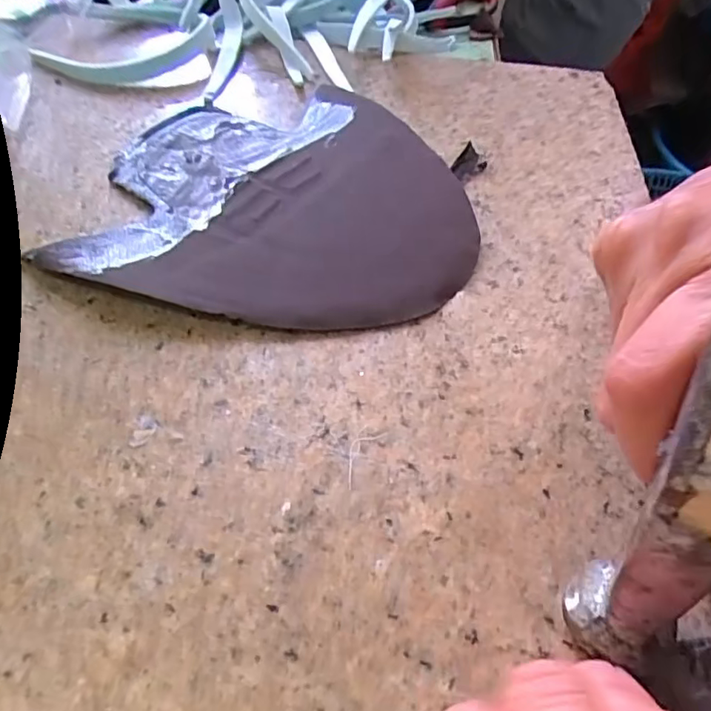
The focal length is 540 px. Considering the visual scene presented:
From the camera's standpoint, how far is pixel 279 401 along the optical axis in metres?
0.194

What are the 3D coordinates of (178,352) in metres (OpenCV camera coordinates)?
(-0.067, -0.001, 0.205)

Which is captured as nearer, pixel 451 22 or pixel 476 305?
pixel 476 305

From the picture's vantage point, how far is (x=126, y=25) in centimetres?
36.5

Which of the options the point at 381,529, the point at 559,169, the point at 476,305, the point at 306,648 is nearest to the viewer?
the point at 306,648

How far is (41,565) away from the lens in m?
0.156

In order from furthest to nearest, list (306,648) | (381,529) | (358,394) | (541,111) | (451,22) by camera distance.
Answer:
(451,22) → (541,111) → (358,394) → (381,529) → (306,648)

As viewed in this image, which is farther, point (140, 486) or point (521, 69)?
point (521, 69)

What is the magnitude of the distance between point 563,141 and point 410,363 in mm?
191

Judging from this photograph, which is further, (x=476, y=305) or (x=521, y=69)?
(x=521, y=69)

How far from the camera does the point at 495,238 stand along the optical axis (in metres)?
0.255

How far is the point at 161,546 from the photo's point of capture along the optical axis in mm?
161

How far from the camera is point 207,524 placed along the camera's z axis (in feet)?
0.544

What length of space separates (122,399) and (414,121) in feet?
0.740

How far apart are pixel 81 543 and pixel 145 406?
0.160ft

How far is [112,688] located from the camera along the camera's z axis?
0.139 metres

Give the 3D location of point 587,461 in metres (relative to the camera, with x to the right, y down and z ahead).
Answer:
(0.080, 0.036, 0.186)

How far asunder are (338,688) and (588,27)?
1113 millimetres

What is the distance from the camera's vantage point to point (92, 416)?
0.187 metres

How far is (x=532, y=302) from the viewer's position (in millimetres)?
231

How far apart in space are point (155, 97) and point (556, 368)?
26.9 centimetres

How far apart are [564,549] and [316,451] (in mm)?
84

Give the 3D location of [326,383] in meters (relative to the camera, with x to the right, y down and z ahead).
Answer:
(-0.011, 0.010, 0.200)
